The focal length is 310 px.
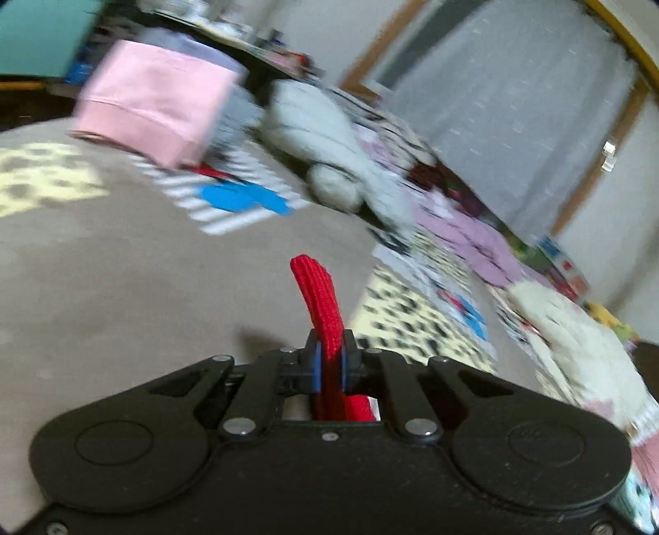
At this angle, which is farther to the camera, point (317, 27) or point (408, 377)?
point (317, 27)

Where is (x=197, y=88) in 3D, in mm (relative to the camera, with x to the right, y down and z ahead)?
(-179, -234, 329)

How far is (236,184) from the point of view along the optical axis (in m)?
0.43

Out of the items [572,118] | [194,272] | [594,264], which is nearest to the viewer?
[194,272]

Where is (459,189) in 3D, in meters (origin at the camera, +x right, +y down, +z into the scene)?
(0.679, -0.402, 1.510)

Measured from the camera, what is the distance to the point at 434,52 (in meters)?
1.27

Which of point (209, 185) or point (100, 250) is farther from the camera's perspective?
point (209, 185)

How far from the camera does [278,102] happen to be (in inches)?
24.60

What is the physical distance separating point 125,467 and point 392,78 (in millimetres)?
1838

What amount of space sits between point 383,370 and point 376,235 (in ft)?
1.94

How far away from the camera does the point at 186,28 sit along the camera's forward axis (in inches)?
29.52

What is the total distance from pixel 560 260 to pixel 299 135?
1.64 meters

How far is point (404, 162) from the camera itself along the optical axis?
4.041 ft

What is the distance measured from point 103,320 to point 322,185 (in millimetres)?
494

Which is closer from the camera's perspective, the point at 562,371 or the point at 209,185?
the point at 209,185

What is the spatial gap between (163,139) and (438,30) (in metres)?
1.73

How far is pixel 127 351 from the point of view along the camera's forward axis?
0.513 feet

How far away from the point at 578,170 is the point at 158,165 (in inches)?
72.06

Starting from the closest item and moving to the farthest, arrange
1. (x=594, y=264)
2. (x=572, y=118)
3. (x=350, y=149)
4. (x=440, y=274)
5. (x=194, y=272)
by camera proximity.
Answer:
(x=194, y=272) → (x=350, y=149) → (x=440, y=274) → (x=572, y=118) → (x=594, y=264)

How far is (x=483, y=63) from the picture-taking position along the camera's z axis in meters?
1.21

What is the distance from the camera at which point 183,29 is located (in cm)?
75.2

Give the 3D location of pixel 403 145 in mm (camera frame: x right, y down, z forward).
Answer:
(312, -526, 1260)

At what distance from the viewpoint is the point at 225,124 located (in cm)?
37.9
